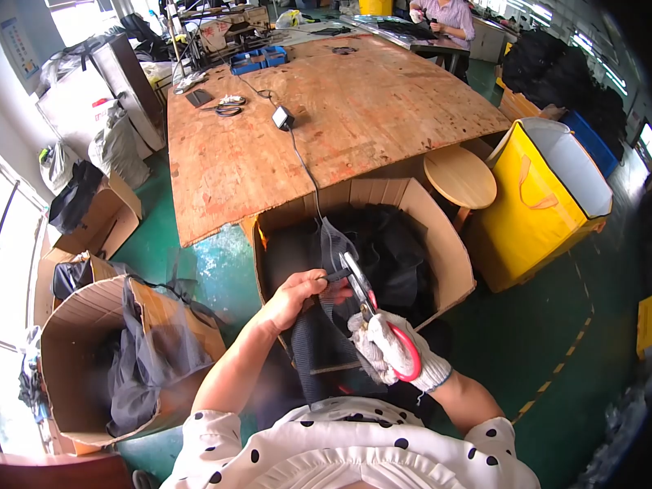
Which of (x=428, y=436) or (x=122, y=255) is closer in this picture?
(x=428, y=436)

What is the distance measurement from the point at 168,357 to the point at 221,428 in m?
0.28

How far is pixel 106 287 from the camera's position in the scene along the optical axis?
1.829ft

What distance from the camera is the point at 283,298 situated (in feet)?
1.07

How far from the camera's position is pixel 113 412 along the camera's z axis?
355mm

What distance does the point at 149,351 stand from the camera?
449 mm

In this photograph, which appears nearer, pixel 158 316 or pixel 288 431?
pixel 288 431

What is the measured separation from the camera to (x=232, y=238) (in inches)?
52.81

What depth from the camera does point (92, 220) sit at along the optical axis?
4.250 ft

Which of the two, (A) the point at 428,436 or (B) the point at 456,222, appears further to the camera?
(B) the point at 456,222

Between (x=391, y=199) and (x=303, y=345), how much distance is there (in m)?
0.63

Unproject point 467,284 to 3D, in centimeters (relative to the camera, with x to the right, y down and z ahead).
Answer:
(38.8, 10.6, 60.4)

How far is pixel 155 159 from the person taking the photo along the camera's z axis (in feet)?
5.70

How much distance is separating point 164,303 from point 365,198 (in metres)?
0.74

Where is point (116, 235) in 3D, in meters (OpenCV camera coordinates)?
(-1.545, -0.078, 1.394)

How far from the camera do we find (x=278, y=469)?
182 mm

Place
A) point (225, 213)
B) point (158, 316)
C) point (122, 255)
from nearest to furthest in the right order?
point (225, 213) < point (158, 316) < point (122, 255)

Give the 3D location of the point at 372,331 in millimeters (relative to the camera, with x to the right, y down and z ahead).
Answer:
(60, 107, 298)

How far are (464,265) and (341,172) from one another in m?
0.41

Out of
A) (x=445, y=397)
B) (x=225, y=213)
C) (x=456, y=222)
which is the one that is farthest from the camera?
(x=456, y=222)

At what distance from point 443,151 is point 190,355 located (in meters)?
0.98

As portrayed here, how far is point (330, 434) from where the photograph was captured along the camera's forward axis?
0.24 metres

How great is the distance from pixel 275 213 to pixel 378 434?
2.116 ft
